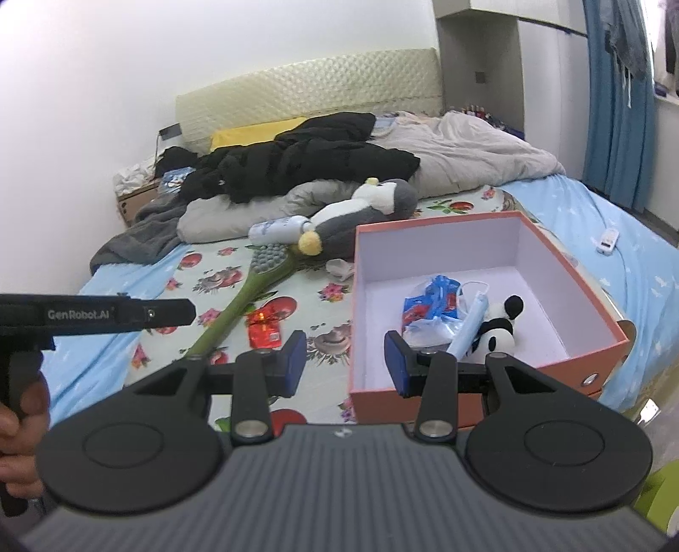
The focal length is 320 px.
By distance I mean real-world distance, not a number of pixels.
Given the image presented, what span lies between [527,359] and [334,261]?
39.5 cm

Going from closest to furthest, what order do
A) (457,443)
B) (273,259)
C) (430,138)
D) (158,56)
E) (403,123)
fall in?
(457,443)
(273,259)
(430,138)
(403,123)
(158,56)

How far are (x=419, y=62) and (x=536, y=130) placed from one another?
936mm

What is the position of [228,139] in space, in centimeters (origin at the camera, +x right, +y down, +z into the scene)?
(-73.9, -77.7, 179.9)

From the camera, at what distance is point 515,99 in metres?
1.713

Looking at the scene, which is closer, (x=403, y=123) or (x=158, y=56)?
(x=403, y=123)

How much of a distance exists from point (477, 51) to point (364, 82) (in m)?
0.928

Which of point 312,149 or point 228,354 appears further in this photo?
point 312,149

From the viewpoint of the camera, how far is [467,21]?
1.588m

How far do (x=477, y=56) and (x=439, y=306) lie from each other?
2.312 metres

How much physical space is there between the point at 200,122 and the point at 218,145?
30.0cm

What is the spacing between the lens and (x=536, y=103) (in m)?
1.638

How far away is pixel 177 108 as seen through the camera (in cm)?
179.9

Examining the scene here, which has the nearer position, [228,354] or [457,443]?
[457,443]

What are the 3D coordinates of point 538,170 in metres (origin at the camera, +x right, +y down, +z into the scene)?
(0.682, -0.322, 0.925)

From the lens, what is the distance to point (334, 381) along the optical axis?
42.7 cm

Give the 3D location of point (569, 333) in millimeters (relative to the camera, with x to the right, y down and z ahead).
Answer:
(324, 101, 362)

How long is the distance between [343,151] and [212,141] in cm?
142.5

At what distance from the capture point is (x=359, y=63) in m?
1.802

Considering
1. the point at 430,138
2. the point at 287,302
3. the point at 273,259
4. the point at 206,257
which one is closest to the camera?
the point at 287,302

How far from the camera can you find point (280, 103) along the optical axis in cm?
187.5

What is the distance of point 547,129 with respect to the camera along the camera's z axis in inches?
68.57

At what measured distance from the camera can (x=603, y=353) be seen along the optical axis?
0.234 metres
